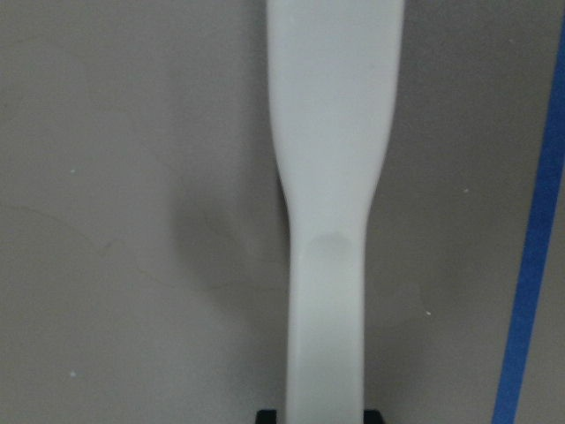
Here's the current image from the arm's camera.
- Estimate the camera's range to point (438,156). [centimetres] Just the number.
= 16.8
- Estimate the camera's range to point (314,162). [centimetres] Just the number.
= 13.7
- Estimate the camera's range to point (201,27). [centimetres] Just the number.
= 16.7
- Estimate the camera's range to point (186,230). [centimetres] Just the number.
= 18.4
